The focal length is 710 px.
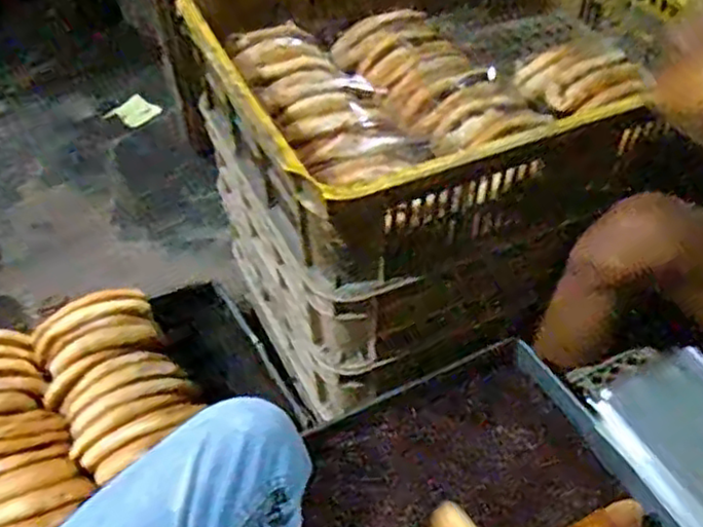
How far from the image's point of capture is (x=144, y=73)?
1551 millimetres

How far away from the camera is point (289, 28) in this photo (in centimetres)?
92.1

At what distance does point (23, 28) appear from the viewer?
4.959 feet

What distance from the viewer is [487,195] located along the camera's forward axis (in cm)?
73.5

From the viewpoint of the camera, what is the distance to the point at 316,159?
2.546ft

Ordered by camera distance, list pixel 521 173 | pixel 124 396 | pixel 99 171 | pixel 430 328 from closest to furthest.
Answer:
1. pixel 521 173
2. pixel 430 328
3. pixel 124 396
4. pixel 99 171

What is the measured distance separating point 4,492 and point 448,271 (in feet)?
1.96

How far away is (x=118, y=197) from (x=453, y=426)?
2.927ft

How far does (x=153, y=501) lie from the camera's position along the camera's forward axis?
543 millimetres

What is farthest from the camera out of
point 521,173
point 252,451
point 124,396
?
point 124,396

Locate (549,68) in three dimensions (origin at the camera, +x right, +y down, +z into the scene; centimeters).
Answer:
(24.6, -24.0, 88.2)

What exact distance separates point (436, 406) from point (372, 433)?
0.08 metres

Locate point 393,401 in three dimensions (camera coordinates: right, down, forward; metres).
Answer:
(0.046, 0.152, 0.772)

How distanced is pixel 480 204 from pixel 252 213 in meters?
0.30

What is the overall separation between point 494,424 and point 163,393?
0.46 m

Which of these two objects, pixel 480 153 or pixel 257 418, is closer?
pixel 257 418

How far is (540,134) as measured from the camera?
27.31 inches

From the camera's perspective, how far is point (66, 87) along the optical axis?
155.6 centimetres

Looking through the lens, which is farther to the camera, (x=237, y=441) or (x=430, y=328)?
(x=430, y=328)

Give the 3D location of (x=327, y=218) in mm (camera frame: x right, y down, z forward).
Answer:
(-20, -40, 652)

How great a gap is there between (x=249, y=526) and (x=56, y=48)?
126.5 cm

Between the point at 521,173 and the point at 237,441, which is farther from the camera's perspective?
the point at 521,173

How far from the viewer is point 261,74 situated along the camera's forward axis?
86.3 cm
